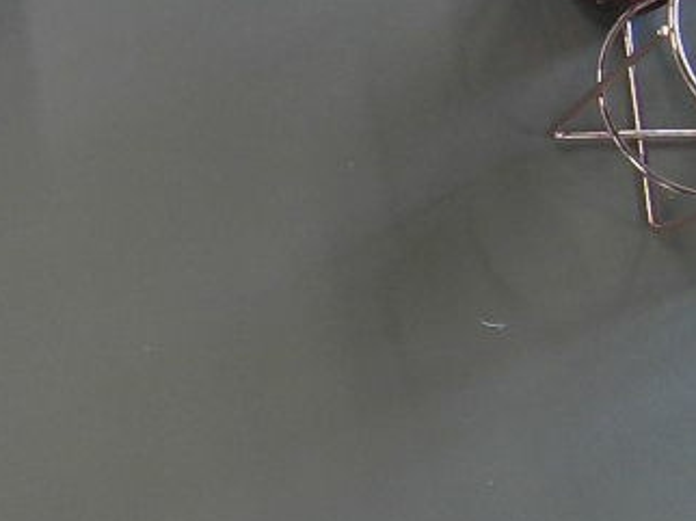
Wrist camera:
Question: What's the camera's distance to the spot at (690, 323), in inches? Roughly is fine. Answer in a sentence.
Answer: The z-distance from the camera to the spot at (690, 323) is 17in.

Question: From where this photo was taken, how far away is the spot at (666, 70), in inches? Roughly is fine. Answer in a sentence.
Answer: The distance from the camera to the spot at (666, 70) is 18in.

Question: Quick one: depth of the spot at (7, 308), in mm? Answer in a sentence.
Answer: From the lens, the spot at (7, 308) is about 396mm away.

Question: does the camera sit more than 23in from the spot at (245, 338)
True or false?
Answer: false

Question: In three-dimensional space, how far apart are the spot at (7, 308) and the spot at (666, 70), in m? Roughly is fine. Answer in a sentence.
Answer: The spot at (7, 308) and the spot at (666, 70) are 0.31m apart.

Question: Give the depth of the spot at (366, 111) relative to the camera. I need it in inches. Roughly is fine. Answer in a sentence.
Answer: The estimated depth of the spot at (366, 111) from the camera is 17in.

